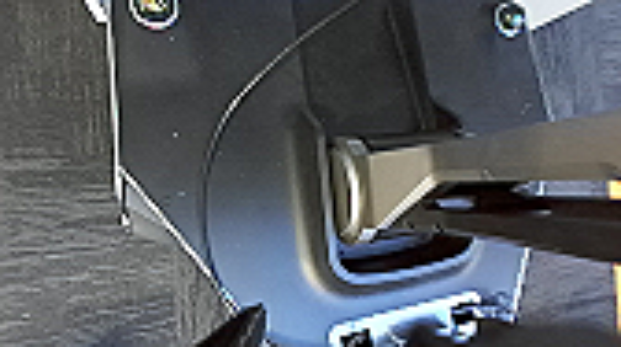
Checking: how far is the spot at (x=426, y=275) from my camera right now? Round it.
About 44 centimeters
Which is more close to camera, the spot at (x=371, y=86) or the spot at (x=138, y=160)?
The spot at (x=138, y=160)
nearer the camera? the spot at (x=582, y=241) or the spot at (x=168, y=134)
The spot at (x=582, y=241)
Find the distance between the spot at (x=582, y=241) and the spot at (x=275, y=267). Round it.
About 29 centimeters
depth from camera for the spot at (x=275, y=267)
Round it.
About 38 centimeters
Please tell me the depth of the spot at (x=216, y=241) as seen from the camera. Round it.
About 37 centimeters
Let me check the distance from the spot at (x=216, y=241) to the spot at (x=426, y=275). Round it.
About 27 centimeters
